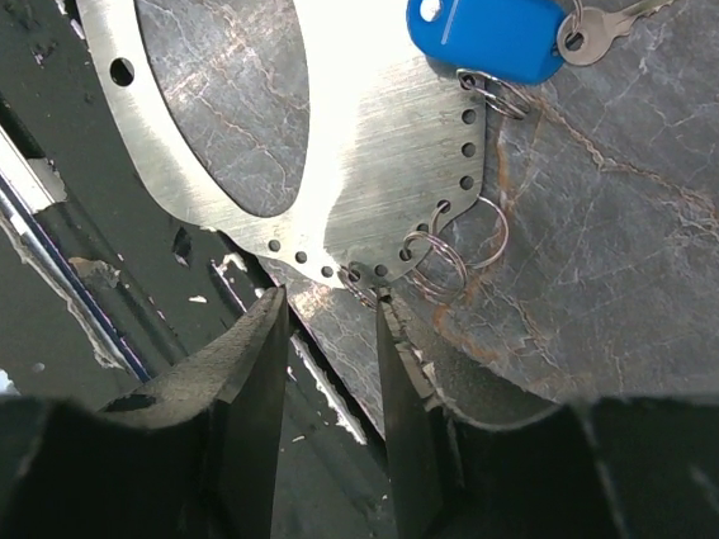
Should the jaws be shifted right to match up with the tiny blue-headed key at (483,25)?
yes
What distance along the pointing axis separates the jaws from the tiny blue-headed key at (483,25)?
4.6 cm
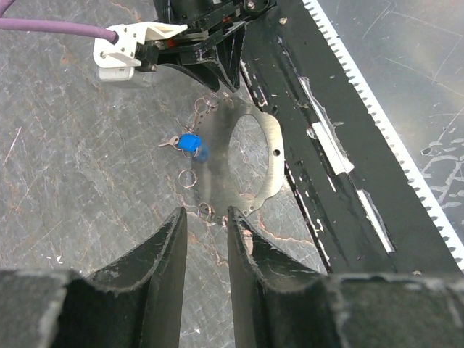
Should the jaws be shifted right to match up with the tiny blue-headed key at (188,143)?
no
What distance along the pointing axis separates the jaws from the tiny blue-headed key at (188,143)?
20.8 cm
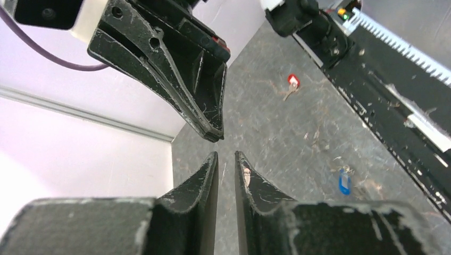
Should the jaws be shifted right to match up with the toothed metal strip at (439,71)?
yes
What distance along the pointing axis separates the jaws from the tiny blue-headed key at (345,179)?
10.5 cm
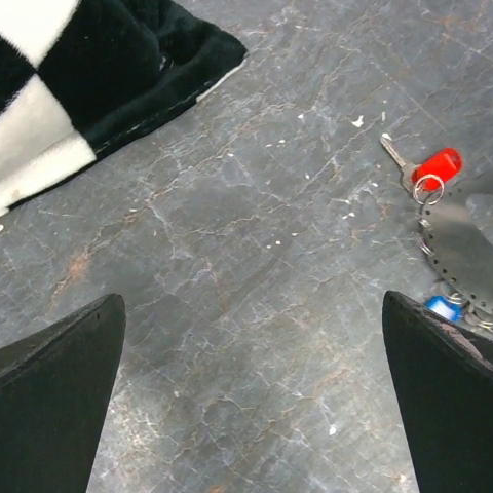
Should the jaws be shifted right to match up with the red key at (442,164)?
yes
What distance along the pointing axis separates the jaws from the red key at (442,164)?
18.5 cm
